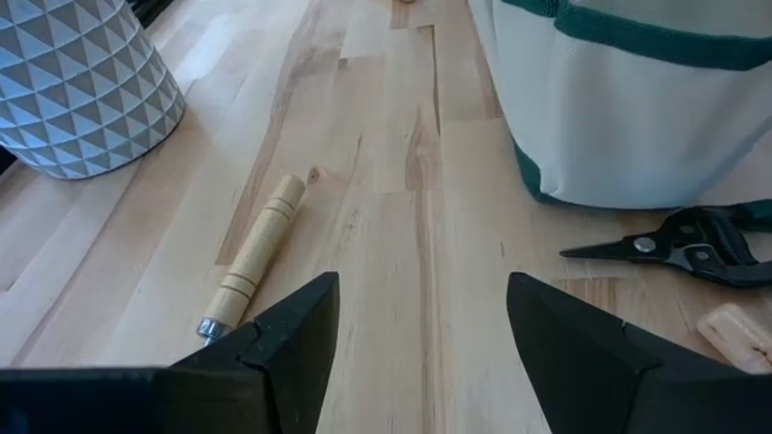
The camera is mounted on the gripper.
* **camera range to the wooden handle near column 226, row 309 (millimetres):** 186
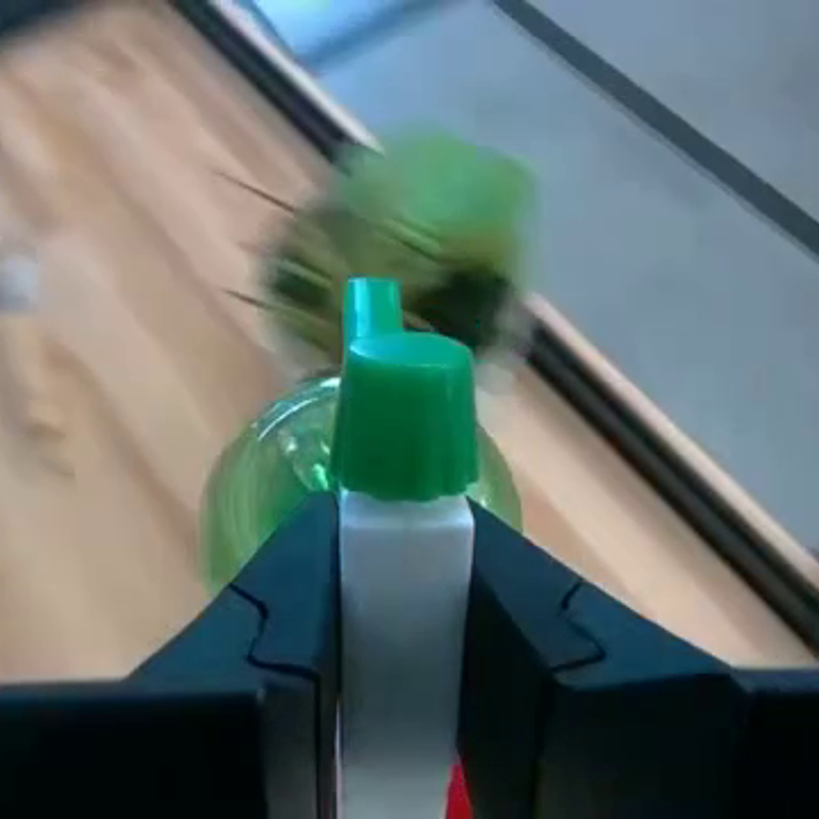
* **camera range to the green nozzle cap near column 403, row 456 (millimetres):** 82
